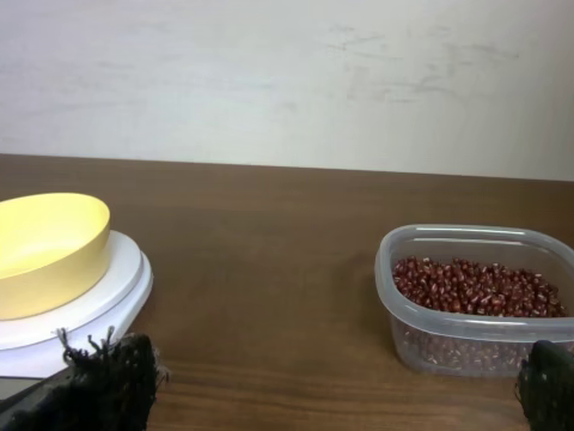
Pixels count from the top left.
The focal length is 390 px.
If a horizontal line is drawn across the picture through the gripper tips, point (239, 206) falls above it.
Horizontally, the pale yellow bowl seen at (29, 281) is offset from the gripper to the left.
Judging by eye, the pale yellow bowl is 25.2 centimetres from the camera.
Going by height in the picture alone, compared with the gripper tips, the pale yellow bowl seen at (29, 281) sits higher.
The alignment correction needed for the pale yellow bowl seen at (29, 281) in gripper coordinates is 20.7 centimetres left and 7.3 centimetres down.
